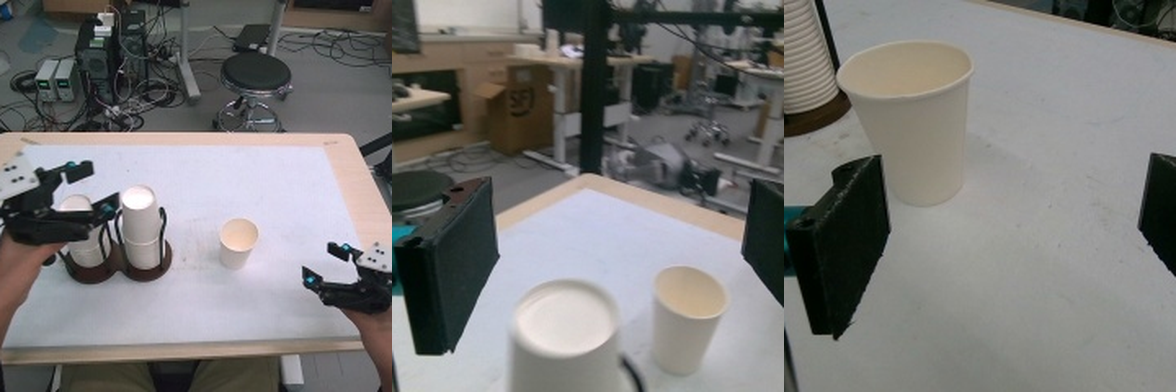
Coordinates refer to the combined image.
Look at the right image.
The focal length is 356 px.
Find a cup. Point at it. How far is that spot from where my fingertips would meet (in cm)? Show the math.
Where the fingertips would meet: pixel (1014, 216), depth ≈ 11.2 cm
Cup: pixel (910, 123), depth ≈ 19.1 cm
Forward = object depth − fingertip depth = 19.1 − 11.2 = 7.9 cm
Right of the fingertips ≈ -4.9 cm
Down from the fingertips ≈ -4.5 cm
Total distance = √(forward² + right² + down²) = √(7.9² + (-4.9)² + (-4.5)²) = 10.3 cm
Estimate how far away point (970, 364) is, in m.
0.173
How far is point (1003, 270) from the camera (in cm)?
21.0
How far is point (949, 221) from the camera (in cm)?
23.9
